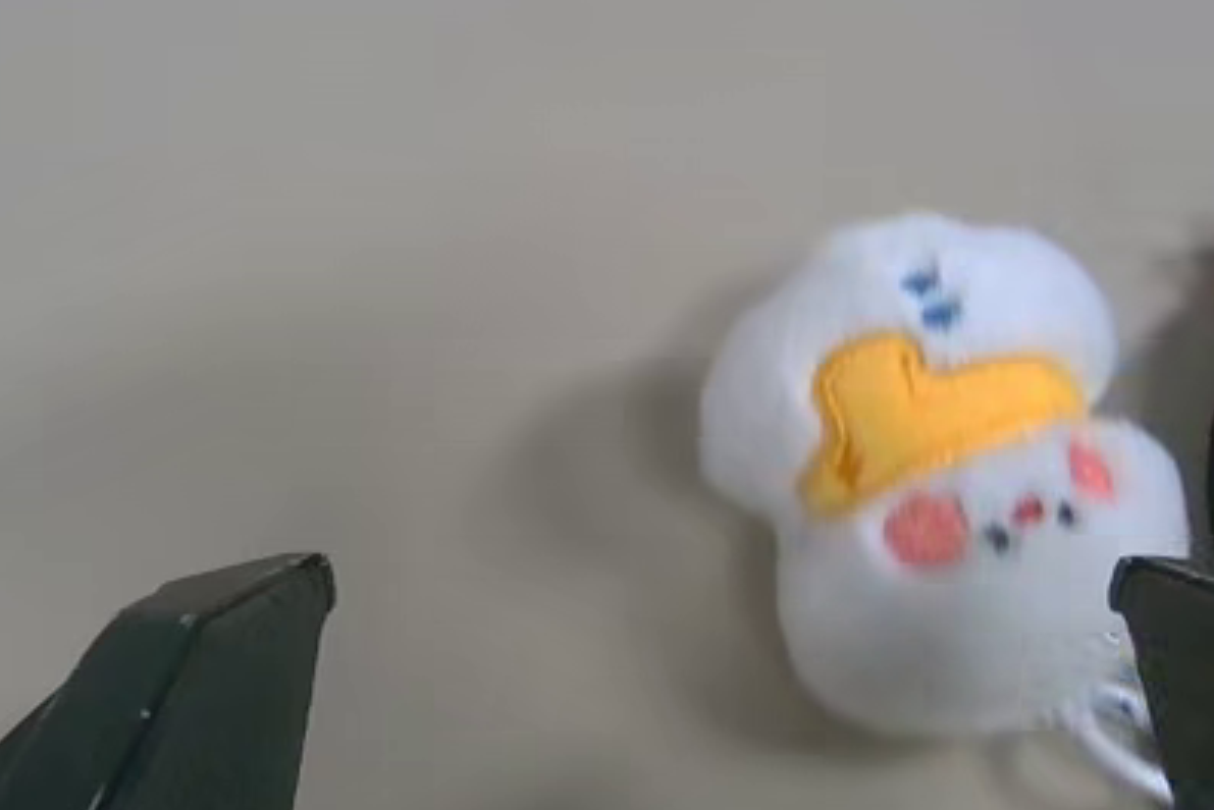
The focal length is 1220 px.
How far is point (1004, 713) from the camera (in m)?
0.138
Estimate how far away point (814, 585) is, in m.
0.140
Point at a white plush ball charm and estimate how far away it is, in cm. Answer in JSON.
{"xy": [937, 472], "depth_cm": 13.8}
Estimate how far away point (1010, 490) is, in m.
0.136
